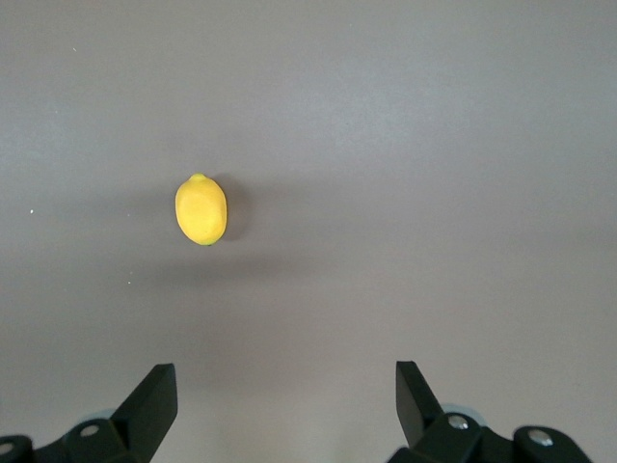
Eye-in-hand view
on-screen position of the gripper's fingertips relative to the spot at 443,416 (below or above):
above
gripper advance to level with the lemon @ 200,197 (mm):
295
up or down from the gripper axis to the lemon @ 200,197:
up
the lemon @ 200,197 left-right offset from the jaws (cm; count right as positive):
-11.9
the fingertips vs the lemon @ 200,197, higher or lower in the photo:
lower
